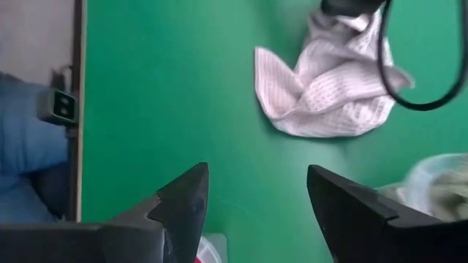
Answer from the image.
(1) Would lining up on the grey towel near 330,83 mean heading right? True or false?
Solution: True
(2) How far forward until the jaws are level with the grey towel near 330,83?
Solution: Estimated 23.5 centimeters.
